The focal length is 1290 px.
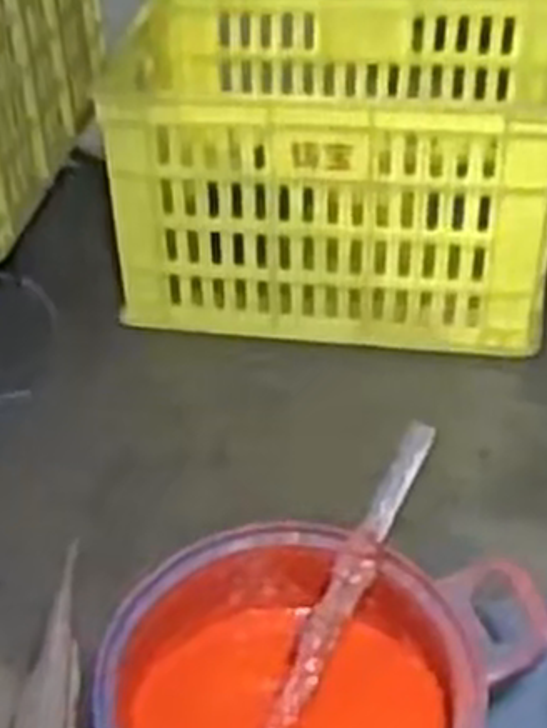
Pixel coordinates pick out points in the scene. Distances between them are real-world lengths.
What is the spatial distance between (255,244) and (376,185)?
0.539 feet

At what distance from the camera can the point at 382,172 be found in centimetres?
144.5

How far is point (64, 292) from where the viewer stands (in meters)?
1.712

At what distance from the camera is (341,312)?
1562 mm

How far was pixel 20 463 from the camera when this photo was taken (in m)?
1.399

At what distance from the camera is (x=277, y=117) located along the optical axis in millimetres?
1452

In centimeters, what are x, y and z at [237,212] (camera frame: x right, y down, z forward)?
(-4.3, -17.3, 152.0)

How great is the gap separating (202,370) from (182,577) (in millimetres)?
839

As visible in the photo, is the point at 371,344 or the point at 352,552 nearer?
the point at 352,552

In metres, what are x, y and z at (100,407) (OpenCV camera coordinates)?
(-0.200, 0.050, 1.484)

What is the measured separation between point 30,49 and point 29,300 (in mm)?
318

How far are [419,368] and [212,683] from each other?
2.899 ft

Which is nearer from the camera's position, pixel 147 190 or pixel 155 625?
pixel 155 625

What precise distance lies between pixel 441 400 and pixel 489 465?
12.9 centimetres

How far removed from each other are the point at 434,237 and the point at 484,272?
2.86 inches

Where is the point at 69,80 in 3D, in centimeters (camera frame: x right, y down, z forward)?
(-26.2, -35.9, 167.5)

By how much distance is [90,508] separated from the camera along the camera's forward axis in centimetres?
134.6

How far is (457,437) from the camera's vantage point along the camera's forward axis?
4.730 feet

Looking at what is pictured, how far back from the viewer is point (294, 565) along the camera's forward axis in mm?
761

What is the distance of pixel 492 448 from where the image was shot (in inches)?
56.00
